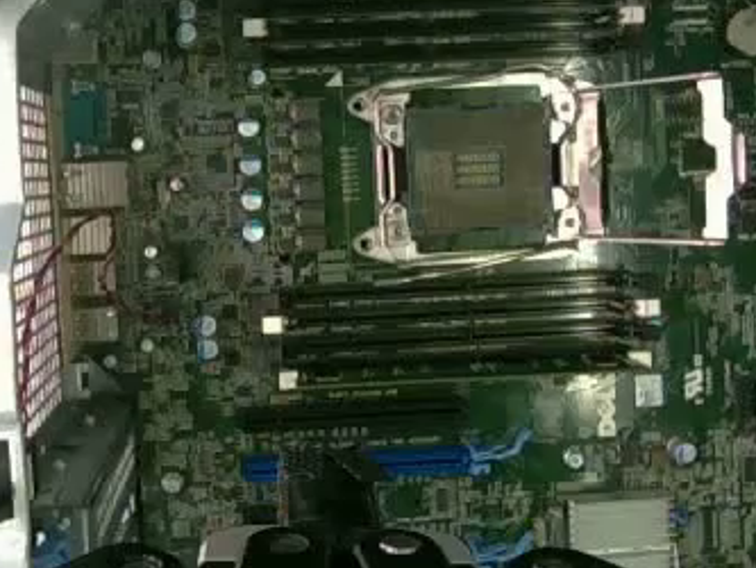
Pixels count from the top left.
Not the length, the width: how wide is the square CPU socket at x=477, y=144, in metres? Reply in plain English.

The breadth of the square CPU socket at x=477, y=144 is about 0.057 metres.

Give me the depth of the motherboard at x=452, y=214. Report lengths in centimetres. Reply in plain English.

The camera sees the motherboard at x=452, y=214 at a depth of 36.0 centimetres.

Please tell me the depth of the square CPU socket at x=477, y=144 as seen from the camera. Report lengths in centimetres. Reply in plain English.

Looking through the camera, the square CPU socket at x=477, y=144 is about 35.9 centimetres away.

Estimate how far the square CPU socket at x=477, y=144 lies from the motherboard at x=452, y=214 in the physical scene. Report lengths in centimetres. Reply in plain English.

The distance separating the motherboard at x=452, y=214 and the square CPU socket at x=477, y=144 is roughly 3.0 centimetres.

